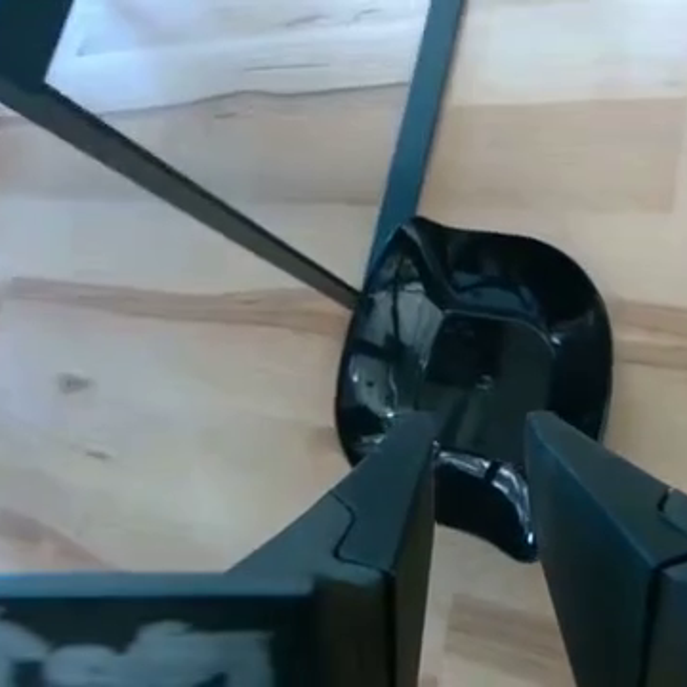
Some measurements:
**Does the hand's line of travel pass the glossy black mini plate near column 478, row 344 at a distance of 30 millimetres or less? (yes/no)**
Yes.

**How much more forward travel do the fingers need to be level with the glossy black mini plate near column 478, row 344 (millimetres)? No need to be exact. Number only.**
88

